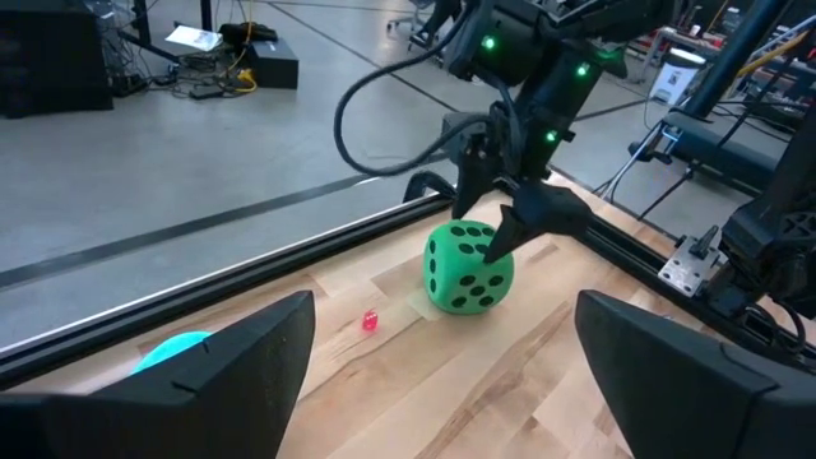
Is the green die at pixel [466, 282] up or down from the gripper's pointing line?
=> It's down in the gripper's frame.
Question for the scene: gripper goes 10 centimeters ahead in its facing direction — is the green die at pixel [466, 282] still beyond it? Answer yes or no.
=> yes
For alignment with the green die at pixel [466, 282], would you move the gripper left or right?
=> The green die at pixel [466, 282]? right.
